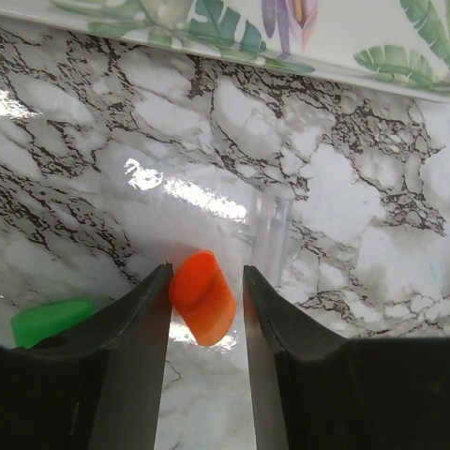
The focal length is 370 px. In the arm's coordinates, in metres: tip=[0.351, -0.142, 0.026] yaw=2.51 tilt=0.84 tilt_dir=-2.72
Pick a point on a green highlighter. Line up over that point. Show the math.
Green highlighter: at (37, 323)
Going straight down, the gripper lands at: (208, 275)
Offset right in the image: about -0.063 m
Offset up in the image: about -0.007 m
Image right, in the arm's axes = (cos(yaw), sin(yaw)) = (cos(2.51), sin(2.51)) = (-0.807, 0.590)
Image up, in the arm's axes = (-sin(yaw), cos(yaw)) = (-0.590, -0.807)
Move = offset right * image right + offset up * image up = -0.063 * (-0.807, 0.590) + (-0.007) * (-0.590, -0.807) = (0.055, -0.032) m
New position = tip + move = (0.351, -0.142) + (0.055, -0.032) = (0.406, -0.174) m
Distance to move = sqrt(0.055^2 + (-0.032)^2) = 0.064 m
Lined up to begin with (within 0.02 m)? 0.064 >= 0.02, so no
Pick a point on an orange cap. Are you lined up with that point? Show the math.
Orange cap: at (201, 295)
Going straight down, the gripper lands at: (208, 275)
Offset right in the image: about -0.008 m
Offset up in the image: about -0.004 m
Image right, in the arm's axes = (cos(yaw), sin(yaw)) = (cos(2.51), sin(2.51)) = (-0.807, 0.590)
Image up, in the arm's axes = (-sin(yaw), cos(yaw)) = (-0.590, -0.807)
Move = offset right * image right + offset up * image up = -0.008 * (-0.807, 0.590) + (-0.004) * (-0.590, -0.807) = (0.009, -0.001) m
New position = tip + move = (0.351, -0.142) + (0.009, -0.001) = (0.360, -0.143) m
Distance to move = sqrt(0.009^2 + (-0.001)^2) = 0.009 m
Lined up (within 0.02 m)? 0.009 < 0.02, so yes
